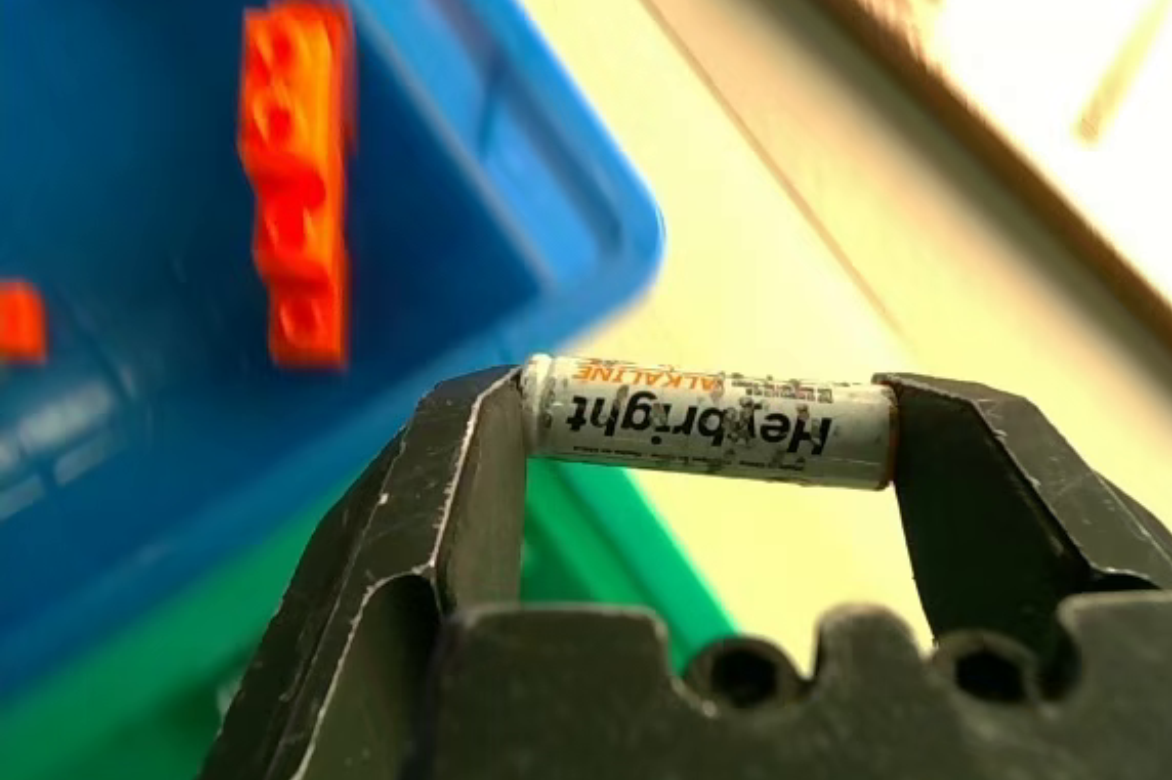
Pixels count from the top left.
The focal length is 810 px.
(1) The batteries width?
Solution: 0.013 m
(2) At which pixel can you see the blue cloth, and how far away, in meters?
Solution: not found
